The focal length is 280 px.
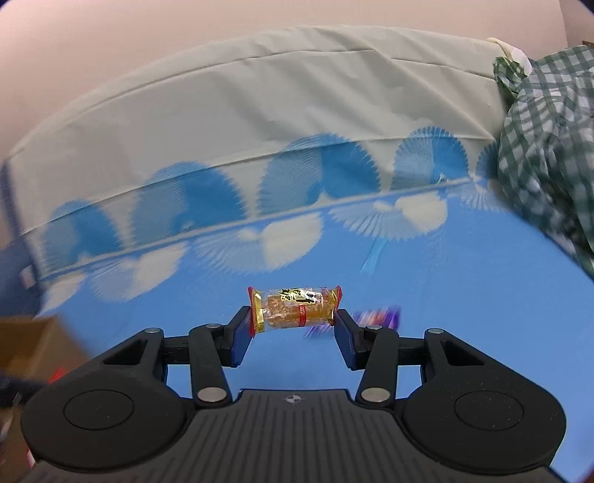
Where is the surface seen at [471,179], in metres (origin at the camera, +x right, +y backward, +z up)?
(0.471, -0.616, 0.183)

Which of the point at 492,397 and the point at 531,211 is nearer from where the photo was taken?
the point at 492,397

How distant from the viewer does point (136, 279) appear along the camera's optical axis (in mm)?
522

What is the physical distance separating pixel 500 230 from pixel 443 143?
26.0 centimetres

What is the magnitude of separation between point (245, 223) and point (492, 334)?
1.655 ft

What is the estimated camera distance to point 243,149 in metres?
0.533

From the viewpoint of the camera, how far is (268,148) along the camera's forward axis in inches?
21.25

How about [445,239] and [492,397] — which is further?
[445,239]

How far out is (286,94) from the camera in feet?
1.655

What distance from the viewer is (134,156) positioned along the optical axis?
0.495 metres

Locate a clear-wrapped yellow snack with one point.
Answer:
(295, 307)

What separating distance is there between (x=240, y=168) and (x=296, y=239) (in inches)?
7.35

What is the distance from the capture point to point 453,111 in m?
0.554

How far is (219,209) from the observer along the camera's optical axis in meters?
0.569

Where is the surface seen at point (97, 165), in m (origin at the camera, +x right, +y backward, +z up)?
(-0.437, -0.480, 0.184)

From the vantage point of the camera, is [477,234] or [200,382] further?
[477,234]

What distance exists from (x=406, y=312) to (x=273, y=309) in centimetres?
28.1

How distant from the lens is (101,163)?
0.482m
